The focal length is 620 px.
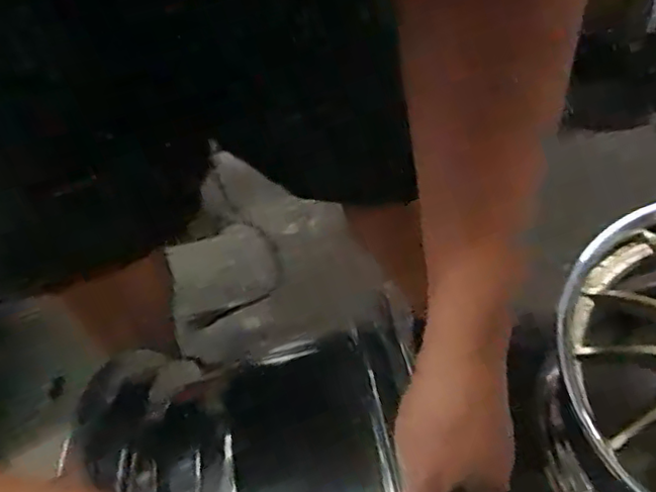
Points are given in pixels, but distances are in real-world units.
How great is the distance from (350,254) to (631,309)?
52.5 centimetres

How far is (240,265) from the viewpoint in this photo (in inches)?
45.68

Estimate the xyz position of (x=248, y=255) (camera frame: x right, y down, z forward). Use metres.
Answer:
(-0.137, 0.021, 1.162)

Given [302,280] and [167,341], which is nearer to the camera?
[167,341]

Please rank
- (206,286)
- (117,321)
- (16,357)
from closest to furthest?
(16,357) < (117,321) < (206,286)

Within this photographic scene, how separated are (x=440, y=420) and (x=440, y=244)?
0.324 feet

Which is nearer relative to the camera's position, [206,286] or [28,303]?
[28,303]

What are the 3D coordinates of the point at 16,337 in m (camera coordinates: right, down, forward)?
(-0.308, 0.097, 0.680)

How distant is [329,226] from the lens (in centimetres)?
116.8

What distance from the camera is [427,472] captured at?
327 mm

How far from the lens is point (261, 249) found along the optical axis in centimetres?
116.2

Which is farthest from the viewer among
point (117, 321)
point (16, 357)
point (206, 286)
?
point (206, 286)

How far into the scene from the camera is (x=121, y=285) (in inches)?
29.84

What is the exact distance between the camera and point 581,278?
0.810 meters

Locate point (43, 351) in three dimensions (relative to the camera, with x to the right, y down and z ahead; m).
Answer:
(-0.289, 0.113, 0.693)

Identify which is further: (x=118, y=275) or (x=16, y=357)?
(x=118, y=275)

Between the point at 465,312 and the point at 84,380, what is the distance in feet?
1.660

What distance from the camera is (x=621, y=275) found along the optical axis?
816 mm

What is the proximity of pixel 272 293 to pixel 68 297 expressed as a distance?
1.516 ft

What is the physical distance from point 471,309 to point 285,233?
0.854 m

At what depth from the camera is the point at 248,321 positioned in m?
1.132

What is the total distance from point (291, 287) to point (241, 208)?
0.561ft

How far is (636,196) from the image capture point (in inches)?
55.84
